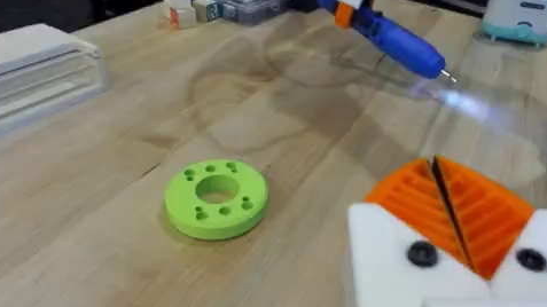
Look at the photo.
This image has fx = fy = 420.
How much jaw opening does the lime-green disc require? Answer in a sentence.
A gripper closing on the lime-green disc needs an opening of about 3.3 in.
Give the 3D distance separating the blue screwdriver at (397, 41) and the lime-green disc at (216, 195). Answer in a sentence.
From the blue screwdriver at (397, 41) to the lime-green disc at (216, 195) it is 12.2 in.
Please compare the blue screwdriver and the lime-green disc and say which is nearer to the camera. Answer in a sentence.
The blue screwdriver and the lime-green disc differ in depth, and the closer of them is the lime-green disc.
